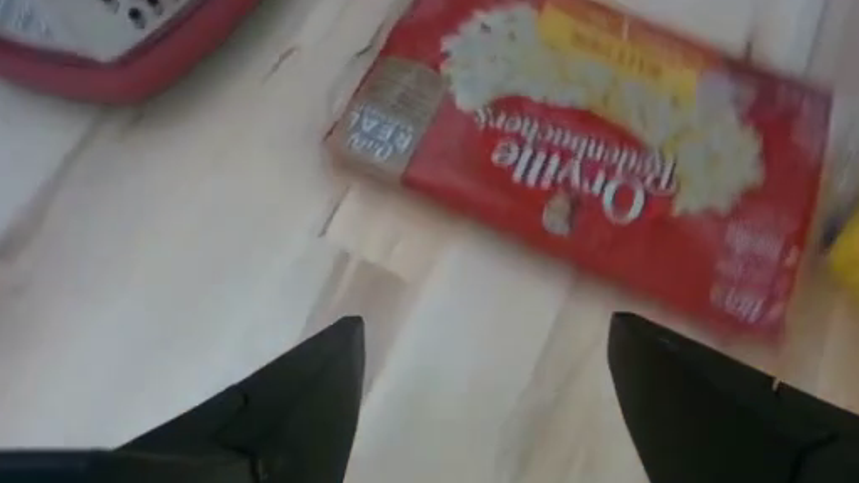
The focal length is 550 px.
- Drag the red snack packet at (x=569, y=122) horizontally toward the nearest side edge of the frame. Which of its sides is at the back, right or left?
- Left.
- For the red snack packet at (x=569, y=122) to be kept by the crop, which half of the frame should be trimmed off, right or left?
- Left.
